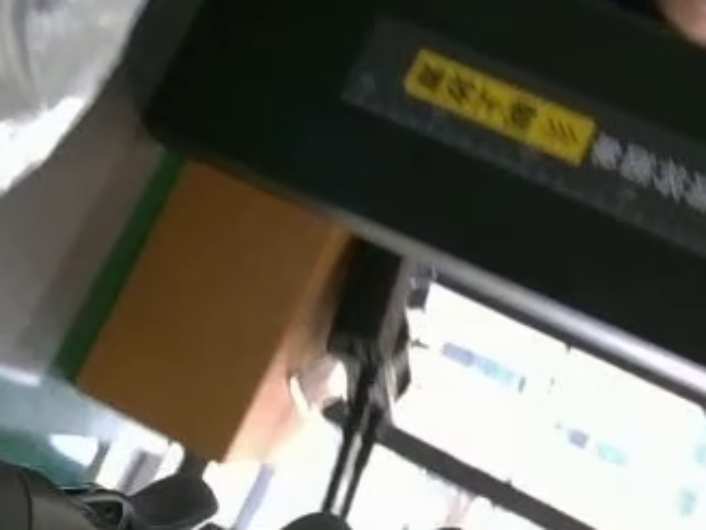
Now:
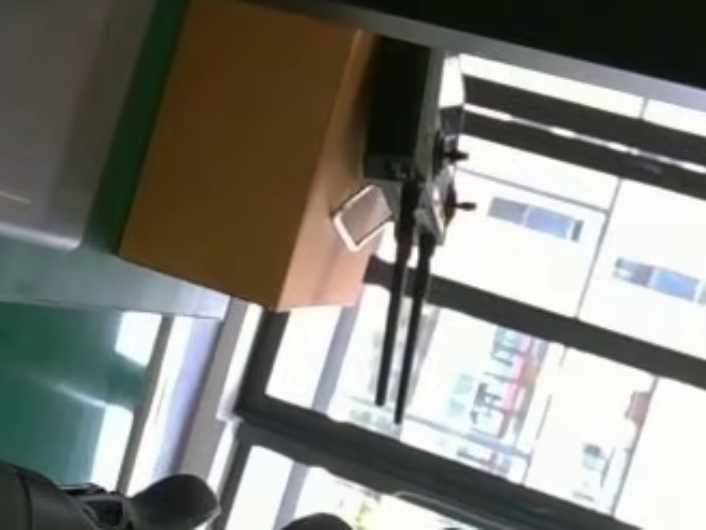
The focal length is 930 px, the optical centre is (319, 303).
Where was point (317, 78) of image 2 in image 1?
[298, 253]
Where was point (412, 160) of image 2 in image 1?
[374, 343]
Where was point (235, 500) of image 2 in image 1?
out of view
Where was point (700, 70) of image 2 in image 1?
[655, 331]
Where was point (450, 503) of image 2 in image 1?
out of view
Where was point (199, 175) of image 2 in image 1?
[168, 323]
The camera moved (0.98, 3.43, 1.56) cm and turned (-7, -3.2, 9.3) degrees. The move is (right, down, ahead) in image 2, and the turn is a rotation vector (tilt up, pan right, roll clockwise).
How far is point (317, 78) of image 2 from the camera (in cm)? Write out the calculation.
Match in image 1: (298, 253)
Lens distortion: small
Corrected for the turn = (298, 253) rotated by (7, 3.2, -9.3) degrees = (333, 138)
Parallax in y = 138 - 78 = 60 px
Pixels from centre = 138 - 303 = -165 px
Depth = (focal length * move down - pixels from centre * move ahead) / parallax = (930 * 3.43 - (-165) * 1.56) / 60 = (3189.9 - (-257.4)) / 60 = 3447.3 / 60 = 57.5 cm
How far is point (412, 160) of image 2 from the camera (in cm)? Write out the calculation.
Match in image 1: (374, 343)
Lens distortion: small
Corrected for the turn = (374, 343) rotated by (7, 3.2, -9.3) degrees = (423, 216)
Parallax in y = 216 - 160 = 56 px
Pixels from centre = 216 - 303 = -87 px
Depth = (focal length * move down - pixels from centre * move ahead) / parallax = (930 * 3.43 - (-87) * 1.56) / 56 = (3189.9 - (-135.72)) / 56 = 3325.62 / 56 = 59.4 cm
